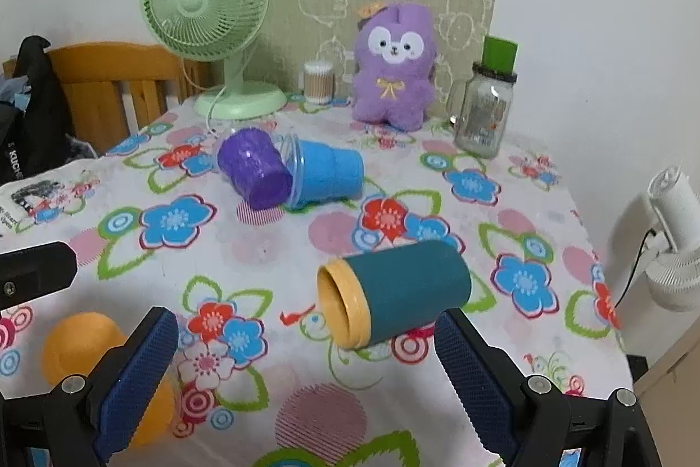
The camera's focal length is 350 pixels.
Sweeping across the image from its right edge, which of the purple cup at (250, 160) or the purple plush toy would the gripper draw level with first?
the purple plush toy
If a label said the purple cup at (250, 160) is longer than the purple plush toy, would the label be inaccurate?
yes
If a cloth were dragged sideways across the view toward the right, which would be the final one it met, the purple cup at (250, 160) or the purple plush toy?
the purple plush toy
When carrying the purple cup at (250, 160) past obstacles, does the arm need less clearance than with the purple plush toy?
yes
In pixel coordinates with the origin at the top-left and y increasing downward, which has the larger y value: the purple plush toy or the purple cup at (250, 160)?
the purple cup
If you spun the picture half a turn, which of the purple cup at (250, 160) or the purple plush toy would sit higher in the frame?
the purple cup
